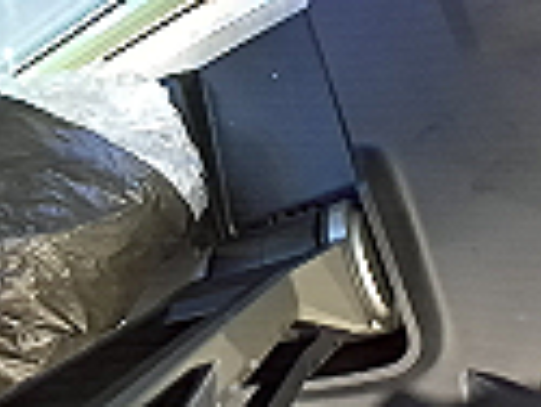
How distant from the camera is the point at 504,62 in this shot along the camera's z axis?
13.45 inches

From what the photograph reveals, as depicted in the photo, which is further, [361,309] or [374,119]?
[374,119]

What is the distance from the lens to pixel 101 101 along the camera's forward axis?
0.373m

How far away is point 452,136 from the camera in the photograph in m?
0.360

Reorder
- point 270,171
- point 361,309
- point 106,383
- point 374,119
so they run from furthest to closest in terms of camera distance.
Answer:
point 270,171
point 374,119
point 361,309
point 106,383

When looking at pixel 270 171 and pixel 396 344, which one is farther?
pixel 270 171

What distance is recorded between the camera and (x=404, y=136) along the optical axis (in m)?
0.376

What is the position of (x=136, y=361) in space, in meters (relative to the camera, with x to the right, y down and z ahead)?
(-0.069, 0.081, 0.204)

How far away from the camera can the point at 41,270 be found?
30.4cm

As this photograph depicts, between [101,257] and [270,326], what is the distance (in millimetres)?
172

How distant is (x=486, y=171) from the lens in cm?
34.9

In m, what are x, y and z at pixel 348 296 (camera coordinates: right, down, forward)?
(0.062, 0.074, 0.308)

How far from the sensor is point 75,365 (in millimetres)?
204

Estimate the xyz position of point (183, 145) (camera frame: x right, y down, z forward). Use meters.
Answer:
(-0.090, -0.061, 0.414)

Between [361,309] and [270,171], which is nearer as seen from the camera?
[361,309]

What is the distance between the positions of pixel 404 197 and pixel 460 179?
0.053 m

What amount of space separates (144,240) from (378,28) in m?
0.305

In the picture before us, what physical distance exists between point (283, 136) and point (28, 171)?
26.8 centimetres

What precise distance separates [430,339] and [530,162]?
18.5 cm

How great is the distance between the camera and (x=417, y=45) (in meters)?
0.372

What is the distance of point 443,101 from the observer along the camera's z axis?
363 millimetres

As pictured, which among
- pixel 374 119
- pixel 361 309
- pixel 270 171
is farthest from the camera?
pixel 270 171

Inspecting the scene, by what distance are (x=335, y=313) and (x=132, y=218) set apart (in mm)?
186
